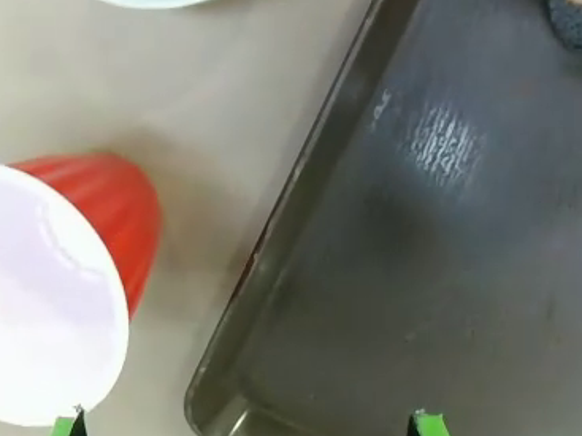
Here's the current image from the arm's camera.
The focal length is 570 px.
Checking: how far is point column 19, row 100 from my camera right now? Write numbers in words.

twenty-six centimetres

Which is nearer to us in this shot, point column 134, row 68 or point column 460, row 427?

point column 134, row 68

Distance of point column 233, row 241 from the lens? Write numbers in words.

twenty-seven centimetres

